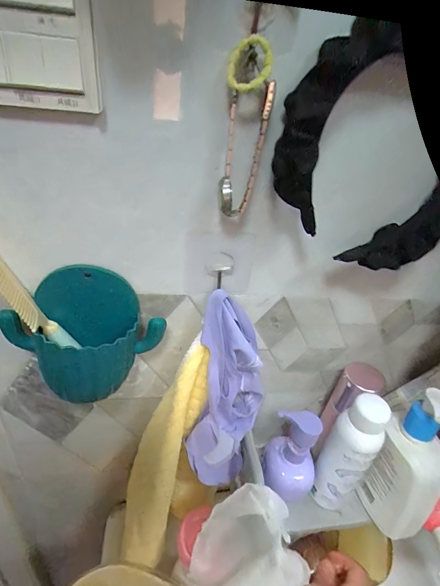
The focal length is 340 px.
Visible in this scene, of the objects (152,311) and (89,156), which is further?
(152,311)

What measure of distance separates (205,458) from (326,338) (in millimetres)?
192

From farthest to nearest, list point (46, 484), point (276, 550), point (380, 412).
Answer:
point (46, 484) → point (380, 412) → point (276, 550)

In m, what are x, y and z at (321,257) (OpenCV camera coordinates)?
(0.099, -0.034, 0.328)

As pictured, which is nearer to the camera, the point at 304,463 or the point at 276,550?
the point at 276,550

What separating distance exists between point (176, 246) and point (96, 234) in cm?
6.7

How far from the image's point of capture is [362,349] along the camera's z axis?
0.410 metres

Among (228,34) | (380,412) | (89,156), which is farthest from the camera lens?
(380,412)

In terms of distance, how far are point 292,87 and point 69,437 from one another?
443 mm

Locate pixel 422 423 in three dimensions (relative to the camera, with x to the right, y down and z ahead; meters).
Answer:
(0.205, 0.132, 0.339)

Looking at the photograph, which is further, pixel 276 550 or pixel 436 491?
pixel 436 491

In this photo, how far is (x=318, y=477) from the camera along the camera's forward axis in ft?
1.322

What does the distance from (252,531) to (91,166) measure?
0.389 metres

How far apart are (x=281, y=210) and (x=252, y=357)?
14.0 centimetres

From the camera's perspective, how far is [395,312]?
38.1 cm

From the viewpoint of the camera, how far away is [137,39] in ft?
0.525

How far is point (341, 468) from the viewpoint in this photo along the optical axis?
369mm

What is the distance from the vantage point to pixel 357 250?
28.9cm

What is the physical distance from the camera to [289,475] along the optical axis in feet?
1.284

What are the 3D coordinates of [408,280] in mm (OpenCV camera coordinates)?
(203, -13, 362)

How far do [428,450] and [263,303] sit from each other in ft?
0.748

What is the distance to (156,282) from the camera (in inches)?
12.44

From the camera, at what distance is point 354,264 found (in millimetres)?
336
